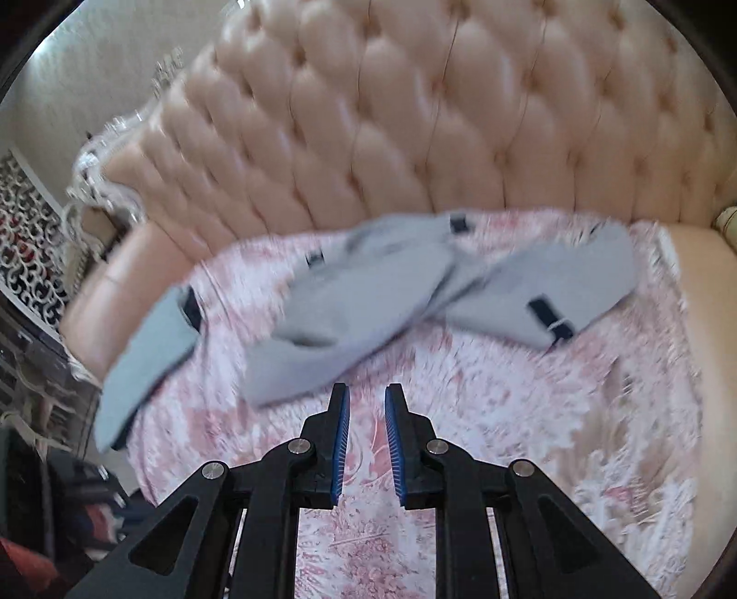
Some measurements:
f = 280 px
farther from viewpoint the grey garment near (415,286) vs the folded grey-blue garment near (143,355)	The folded grey-blue garment
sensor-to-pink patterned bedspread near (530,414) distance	0.201 meters
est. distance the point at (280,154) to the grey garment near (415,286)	0.369 meters
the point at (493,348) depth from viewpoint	0.254 meters
